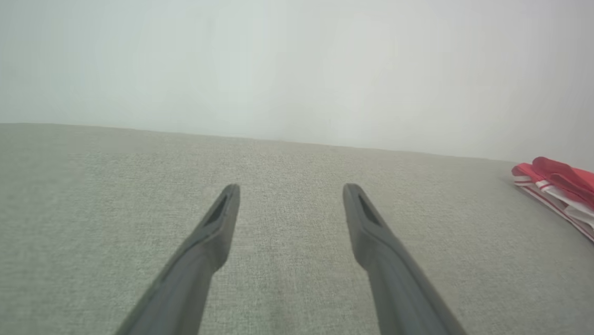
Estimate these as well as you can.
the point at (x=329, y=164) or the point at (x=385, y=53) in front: the point at (x=329, y=164)
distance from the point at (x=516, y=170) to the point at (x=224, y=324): 475 millimeters
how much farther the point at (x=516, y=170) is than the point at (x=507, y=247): 143 millimeters
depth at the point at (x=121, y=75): 435 millimeters
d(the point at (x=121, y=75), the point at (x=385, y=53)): 488 millimeters
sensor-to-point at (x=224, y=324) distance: 146 millimeters
